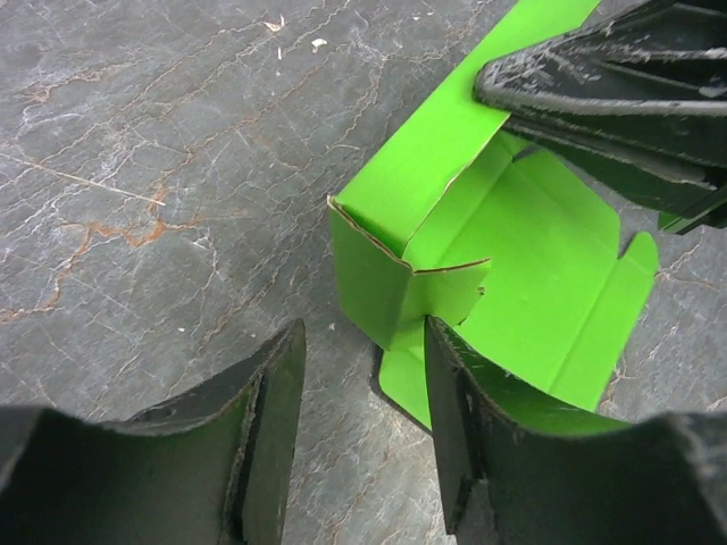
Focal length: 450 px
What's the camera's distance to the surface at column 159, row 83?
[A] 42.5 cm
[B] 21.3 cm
[B] 21.3 cm
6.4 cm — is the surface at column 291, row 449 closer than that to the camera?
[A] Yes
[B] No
[B] No
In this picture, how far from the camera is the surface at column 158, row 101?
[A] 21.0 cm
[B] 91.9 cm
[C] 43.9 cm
[A] 21.0 cm
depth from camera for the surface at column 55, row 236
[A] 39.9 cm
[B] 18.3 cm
[B] 18.3 cm
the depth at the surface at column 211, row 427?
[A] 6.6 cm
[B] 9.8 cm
[A] 6.6 cm
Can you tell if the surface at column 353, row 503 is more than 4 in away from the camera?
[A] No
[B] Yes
[B] Yes
